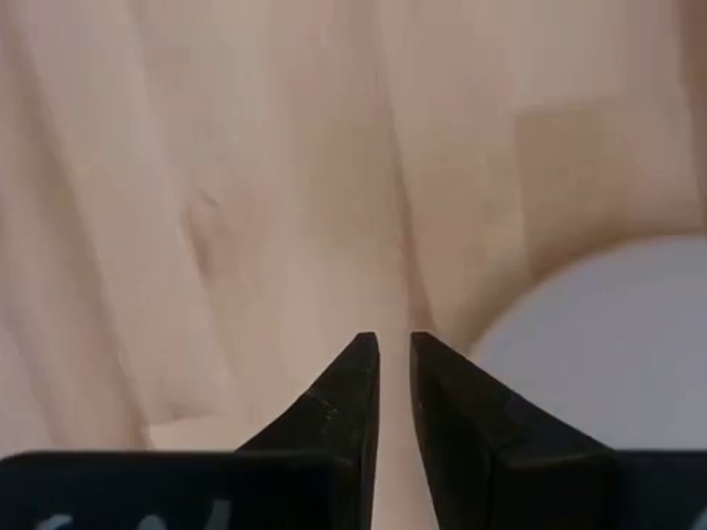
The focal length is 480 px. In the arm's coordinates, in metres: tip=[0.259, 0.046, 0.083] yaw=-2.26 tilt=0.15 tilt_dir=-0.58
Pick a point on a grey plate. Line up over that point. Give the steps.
Grey plate: pixel (665, 331)
Going straight down, the gripper lands at: (382, 263)
Error right in the image ~ 0.126 m
Error up in the image ~ -0.031 m
Image right, in the arm's axes = (cos(yaw), sin(yaw)) = (cos(-2.26), sin(-2.26)) = (-0.636, -0.772)
Image up, in the arm's axes = (-sin(yaw), cos(yaw)) = (0.772, -0.636)
Move = error right * image right + error up * image up = 0.126 * (-0.636, -0.772) + (-0.031) * (0.772, -0.636) = (-0.104, -0.078) m
Goal = tip + move = (0.259, 0.046) + (-0.104, -0.078) = (0.155, -0.032) m
Length of the move = sqrt((-0.104)**2 + (-0.078)**2) = 0.130 m
Lined up to begin with (within 0.02 m)? 0.130 >= 0.02, so no
